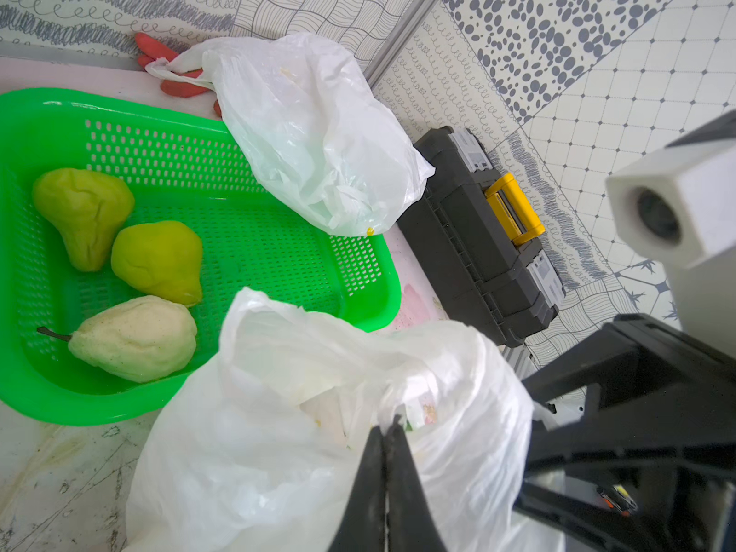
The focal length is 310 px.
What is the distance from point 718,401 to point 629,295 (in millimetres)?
690

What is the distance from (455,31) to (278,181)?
56.7 cm

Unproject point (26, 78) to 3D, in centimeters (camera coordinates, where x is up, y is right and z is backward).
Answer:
(20.3, -37.2, -35.8)

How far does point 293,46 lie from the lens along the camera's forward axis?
442 mm

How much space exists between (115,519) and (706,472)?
37.6 cm

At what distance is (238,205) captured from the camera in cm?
44.5

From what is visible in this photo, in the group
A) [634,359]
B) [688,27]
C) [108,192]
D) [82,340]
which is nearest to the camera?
[634,359]

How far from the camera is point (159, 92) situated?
1.458ft

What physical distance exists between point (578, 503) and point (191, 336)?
30.9 cm

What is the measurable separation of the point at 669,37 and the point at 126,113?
2.521ft

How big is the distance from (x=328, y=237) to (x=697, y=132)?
0.448 m

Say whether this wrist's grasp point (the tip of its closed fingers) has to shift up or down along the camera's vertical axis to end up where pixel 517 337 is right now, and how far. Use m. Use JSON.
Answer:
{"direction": "down", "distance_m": 0.057}

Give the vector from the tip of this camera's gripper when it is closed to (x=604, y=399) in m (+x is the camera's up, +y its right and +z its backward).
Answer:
(-0.002, 0.097, -0.033)

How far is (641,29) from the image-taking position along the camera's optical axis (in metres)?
0.482

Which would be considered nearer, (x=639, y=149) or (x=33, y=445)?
(x=33, y=445)

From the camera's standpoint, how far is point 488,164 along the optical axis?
63.4 centimetres

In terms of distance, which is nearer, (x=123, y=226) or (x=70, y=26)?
(x=123, y=226)

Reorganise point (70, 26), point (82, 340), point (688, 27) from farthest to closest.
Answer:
point (688, 27), point (70, 26), point (82, 340)

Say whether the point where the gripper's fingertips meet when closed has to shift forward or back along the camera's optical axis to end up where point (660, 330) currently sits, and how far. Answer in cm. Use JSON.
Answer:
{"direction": "forward", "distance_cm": 3.9}

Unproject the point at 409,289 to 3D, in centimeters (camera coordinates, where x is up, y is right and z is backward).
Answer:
(-2.4, 8.3, -60.6)

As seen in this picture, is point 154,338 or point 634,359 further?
point 154,338

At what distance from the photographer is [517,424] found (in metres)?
0.105

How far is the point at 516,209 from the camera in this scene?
557 mm

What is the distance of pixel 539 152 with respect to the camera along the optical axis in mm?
636

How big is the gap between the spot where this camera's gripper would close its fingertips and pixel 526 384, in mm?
73

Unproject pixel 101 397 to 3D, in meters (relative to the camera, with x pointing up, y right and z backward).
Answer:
(-0.076, -0.179, -0.223)

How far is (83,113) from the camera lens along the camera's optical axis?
0.288 metres
